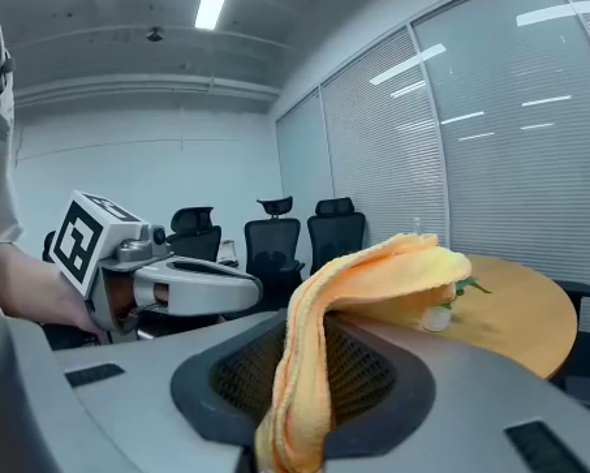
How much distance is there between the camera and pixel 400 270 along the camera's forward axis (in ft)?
0.340

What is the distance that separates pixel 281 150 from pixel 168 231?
1.881 meters

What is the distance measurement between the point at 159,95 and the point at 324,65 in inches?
88.73

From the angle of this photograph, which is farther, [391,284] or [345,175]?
[345,175]

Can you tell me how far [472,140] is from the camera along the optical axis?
2.653 ft

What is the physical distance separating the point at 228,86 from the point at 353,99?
66.18 inches

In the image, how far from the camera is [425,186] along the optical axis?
1143 millimetres

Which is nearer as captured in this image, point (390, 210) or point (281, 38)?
point (390, 210)

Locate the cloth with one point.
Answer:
(305, 360)

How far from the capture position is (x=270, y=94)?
242.2 cm

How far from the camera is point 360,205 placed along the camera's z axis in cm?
167.3

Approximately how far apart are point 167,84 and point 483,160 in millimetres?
3041

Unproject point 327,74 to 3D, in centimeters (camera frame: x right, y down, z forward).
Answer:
(31.2, -161.0, 157.2)

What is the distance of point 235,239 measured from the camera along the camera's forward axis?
106.50 inches

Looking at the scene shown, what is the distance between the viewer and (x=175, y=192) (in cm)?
231.8

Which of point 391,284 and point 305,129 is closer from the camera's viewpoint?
point 391,284

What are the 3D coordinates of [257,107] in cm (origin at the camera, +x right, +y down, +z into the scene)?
(-61.8, -199.6, 267.1)

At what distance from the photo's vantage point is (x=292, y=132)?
7.657 ft
